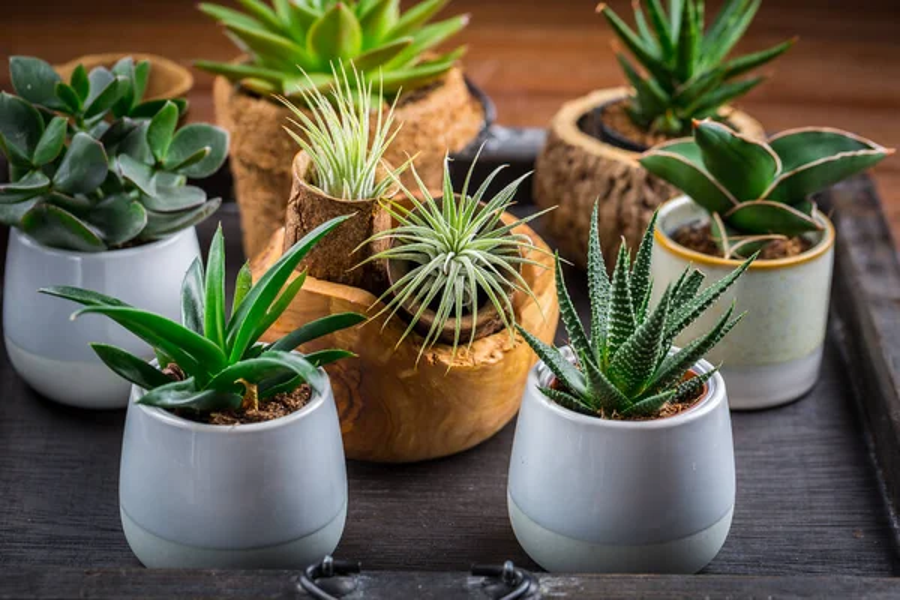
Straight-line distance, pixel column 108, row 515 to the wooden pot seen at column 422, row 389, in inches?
5.2 in.
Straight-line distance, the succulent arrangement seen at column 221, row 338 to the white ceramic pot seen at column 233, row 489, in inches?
2.2 in.
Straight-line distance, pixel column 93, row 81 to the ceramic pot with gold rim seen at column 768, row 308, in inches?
11.8 in.
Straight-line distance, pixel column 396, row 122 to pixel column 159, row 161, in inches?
5.4 in.
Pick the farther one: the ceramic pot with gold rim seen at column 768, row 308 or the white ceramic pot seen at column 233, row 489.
The ceramic pot with gold rim.
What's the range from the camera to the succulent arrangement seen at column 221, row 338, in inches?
28.1 in.
